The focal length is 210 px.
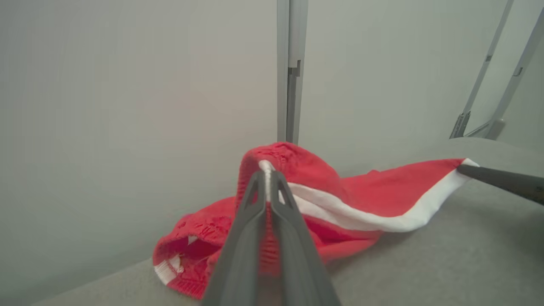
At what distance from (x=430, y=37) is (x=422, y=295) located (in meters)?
0.73

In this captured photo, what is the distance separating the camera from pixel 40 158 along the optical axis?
27.4cm

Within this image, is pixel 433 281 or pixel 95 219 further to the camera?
pixel 95 219

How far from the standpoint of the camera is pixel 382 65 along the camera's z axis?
0.56 m

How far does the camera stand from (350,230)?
0.593 ft

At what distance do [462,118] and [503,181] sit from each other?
0.98 meters

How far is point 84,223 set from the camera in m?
0.34

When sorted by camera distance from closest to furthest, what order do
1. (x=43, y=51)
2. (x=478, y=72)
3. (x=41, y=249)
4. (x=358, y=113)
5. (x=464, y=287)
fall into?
(x=464, y=287) → (x=43, y=51) → (x=41, y=249) → (x=358, y=113) → (x=478, y=72)

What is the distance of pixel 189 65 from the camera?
0.33m

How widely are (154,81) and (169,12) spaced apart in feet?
0.33

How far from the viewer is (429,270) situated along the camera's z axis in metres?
0.19

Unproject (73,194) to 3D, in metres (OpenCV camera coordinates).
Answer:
(-0.305, 0.071, 0.313)

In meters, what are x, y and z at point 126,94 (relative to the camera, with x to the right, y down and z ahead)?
(-0.211, -0.079, 0.302)

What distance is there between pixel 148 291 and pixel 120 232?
24.4 cm

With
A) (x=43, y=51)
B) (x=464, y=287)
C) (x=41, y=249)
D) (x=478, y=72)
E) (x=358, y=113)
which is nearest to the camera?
(x=464, y=287)

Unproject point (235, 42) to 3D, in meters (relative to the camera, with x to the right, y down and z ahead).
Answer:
(-0.060, -0.179, 0.356)

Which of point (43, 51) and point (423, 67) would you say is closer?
point (43, 51)

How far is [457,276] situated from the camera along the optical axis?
0.589 ft

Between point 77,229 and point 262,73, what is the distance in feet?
1.37

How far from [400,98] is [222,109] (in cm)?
57.4

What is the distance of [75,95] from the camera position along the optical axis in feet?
0.89

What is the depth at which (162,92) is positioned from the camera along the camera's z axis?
0.33 meters

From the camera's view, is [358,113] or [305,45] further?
[358,113]
